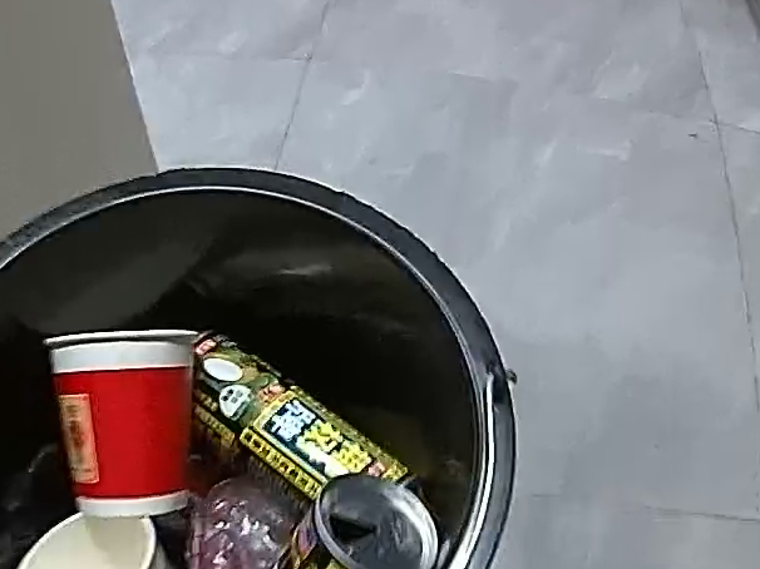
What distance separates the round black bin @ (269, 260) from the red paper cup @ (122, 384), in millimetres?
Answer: Roughly 89 mm in a straight line.
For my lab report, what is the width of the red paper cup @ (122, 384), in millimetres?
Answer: Just about 59 mm.
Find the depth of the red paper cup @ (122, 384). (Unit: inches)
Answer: I'd estimate 12.9 in.
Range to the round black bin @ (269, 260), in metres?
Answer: 0.356 m, roughly.
